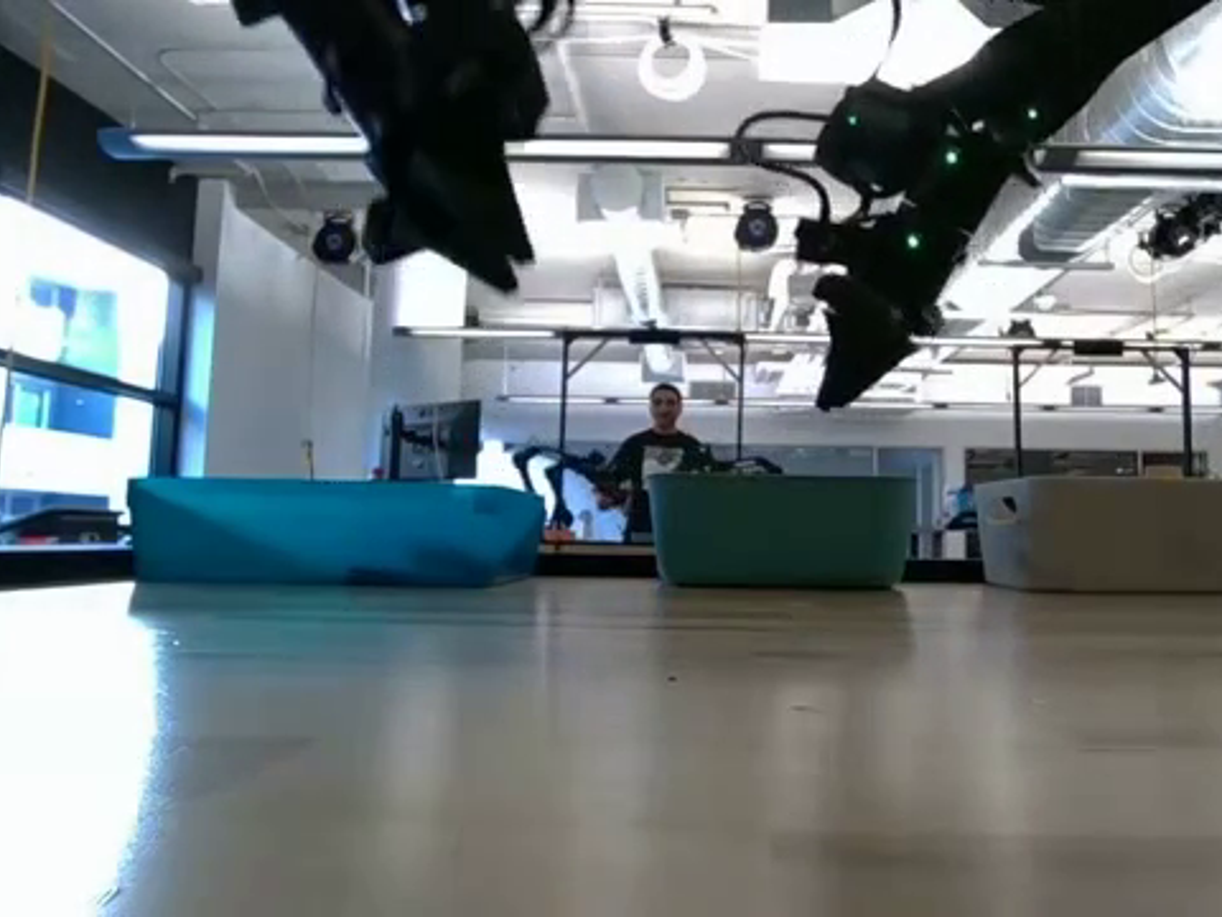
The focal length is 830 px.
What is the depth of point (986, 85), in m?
0.543
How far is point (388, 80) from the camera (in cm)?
44.0
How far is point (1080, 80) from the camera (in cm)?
54.1
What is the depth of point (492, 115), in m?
0.434
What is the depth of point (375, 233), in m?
0.504
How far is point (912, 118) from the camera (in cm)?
58.5
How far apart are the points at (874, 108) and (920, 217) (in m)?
0.094
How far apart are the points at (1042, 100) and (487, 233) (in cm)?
36.6
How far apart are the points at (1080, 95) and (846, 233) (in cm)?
17.5
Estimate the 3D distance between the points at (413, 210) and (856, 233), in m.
0.303
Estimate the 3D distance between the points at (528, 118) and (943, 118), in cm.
28.4
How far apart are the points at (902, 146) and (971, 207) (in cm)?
6.9
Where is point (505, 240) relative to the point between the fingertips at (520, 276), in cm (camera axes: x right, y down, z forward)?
-0.3, -1.4, -2.3
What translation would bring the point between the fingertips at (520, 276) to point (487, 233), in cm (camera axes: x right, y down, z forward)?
-1.2, -1.8, -2.5
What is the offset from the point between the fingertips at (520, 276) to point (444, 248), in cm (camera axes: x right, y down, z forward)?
-4.5, -1.7, 0.4
